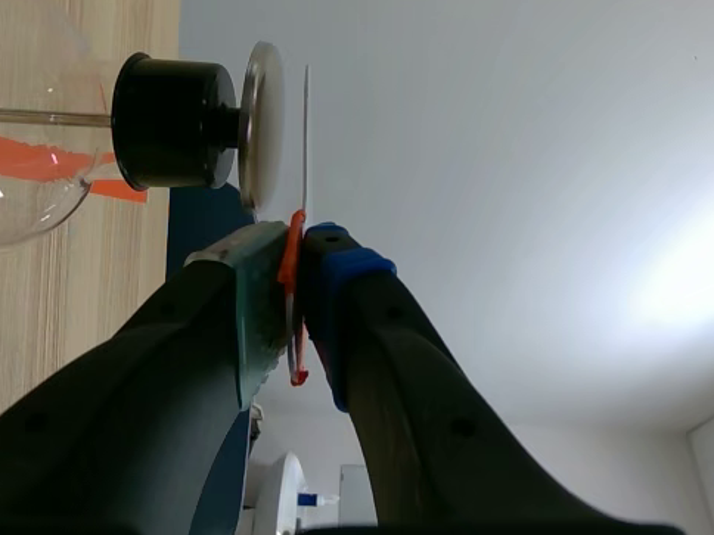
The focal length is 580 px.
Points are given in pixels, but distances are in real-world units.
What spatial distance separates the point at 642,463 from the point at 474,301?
1363 mm

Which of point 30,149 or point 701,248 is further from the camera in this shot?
point 701,248

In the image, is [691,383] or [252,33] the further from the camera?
[691,383]

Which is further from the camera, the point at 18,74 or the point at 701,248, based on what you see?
the point at 701,248

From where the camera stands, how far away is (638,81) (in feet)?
3.626

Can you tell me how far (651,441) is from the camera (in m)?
2.584

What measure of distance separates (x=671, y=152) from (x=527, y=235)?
39.8cm

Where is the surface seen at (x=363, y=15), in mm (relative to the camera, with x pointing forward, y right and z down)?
(1016, 12, -456)

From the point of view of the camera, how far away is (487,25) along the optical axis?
40.20 inches

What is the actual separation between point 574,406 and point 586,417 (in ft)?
0.485

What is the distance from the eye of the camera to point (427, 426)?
0.069m

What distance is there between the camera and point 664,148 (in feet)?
4.069

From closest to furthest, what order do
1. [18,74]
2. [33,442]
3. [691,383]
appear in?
1. [33,442]
2. [18,74]
3. [691,383]

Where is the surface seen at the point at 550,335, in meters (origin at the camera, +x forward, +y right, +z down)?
(1.956, 0.649, 0.226)

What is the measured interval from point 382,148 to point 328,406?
1613 mm

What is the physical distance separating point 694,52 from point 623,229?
0.525 meters

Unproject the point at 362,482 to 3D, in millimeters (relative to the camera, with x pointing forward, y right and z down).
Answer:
(2621, 22, 953)

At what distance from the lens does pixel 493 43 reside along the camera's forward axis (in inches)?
41.41

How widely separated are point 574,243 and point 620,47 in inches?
23.66

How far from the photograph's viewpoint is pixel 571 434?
8.609ft

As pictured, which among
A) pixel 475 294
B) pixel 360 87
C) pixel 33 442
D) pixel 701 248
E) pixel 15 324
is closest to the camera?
pixel 33 442

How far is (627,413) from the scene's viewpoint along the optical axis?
8.049 ft

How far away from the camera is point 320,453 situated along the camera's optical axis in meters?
2.646
